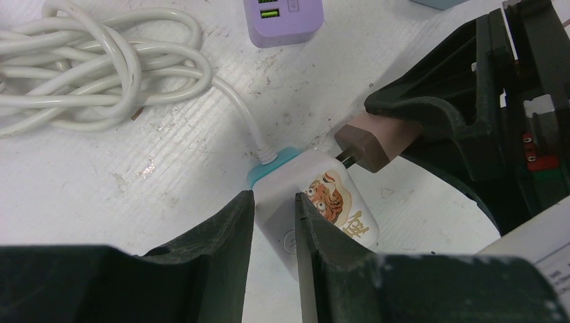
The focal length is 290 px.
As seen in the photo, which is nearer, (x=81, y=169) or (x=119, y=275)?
(x=119, y=275)

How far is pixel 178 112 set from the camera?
0.22 metres

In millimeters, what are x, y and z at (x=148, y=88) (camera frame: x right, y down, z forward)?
(-98, -56, 211)

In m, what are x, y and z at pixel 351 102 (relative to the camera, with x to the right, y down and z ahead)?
(0.057, -0.052, 0.240)

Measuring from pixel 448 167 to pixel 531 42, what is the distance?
7.2cm

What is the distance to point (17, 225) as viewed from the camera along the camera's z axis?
0.21 meters

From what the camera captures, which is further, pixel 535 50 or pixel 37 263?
pixel 535 50

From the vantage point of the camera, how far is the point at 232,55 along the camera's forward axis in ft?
0.71

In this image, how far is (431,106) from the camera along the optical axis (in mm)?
130

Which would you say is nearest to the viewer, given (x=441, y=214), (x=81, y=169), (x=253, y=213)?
(x=253, y=213)

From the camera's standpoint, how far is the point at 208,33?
212mm

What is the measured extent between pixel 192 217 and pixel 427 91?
0.19m

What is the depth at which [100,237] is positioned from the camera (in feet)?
0.74

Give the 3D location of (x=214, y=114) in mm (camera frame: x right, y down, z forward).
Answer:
(-53, -39, 223)

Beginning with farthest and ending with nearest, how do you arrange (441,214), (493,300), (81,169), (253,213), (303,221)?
(441,214) → (81,169) → (253,213) → (303,221) → (493,300)

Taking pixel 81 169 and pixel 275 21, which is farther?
pixel 81 169

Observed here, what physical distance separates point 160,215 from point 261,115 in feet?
0.37

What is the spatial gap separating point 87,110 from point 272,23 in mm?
143

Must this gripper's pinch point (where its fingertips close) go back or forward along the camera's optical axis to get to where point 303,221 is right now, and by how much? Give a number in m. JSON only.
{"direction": "back", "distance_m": 0.046}

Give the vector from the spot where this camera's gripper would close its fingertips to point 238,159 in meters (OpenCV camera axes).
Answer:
(-0.030, -0.022, 0.083)

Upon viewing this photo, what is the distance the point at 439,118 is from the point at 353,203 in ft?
0.19

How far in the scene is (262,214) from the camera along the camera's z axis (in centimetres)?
15.5

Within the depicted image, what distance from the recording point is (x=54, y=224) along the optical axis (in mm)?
217

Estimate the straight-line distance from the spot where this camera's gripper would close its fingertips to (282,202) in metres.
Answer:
0.006

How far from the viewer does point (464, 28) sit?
153 mm

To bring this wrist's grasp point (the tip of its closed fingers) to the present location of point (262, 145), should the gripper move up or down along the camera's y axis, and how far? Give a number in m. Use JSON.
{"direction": "up", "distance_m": 0.032}

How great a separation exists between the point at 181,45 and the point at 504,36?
6.99 inches
